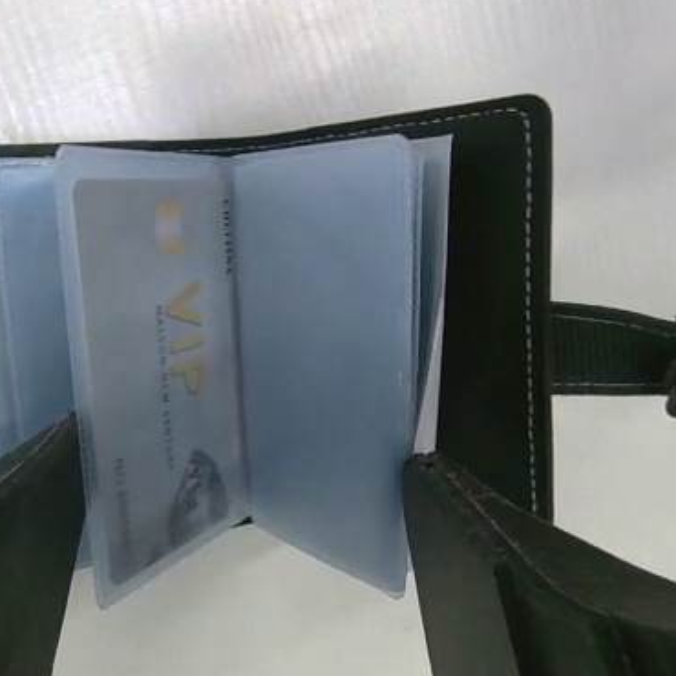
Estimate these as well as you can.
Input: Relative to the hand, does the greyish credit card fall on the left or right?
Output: left
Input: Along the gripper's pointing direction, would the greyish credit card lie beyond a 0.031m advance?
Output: no
